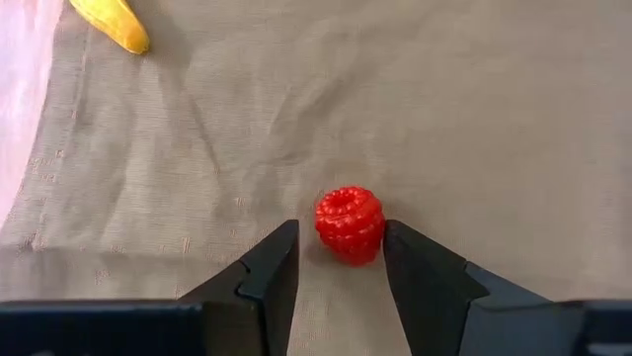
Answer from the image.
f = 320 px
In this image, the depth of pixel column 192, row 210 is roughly 4 inches.
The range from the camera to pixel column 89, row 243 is 4 inches.
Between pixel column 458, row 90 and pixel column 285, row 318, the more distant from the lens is pixel column 458, row 90.
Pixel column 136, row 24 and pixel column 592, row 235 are 7 inches apart.
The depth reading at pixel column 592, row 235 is 5 inches.
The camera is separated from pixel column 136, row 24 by 4 inches.
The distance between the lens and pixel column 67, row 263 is 4 inches.
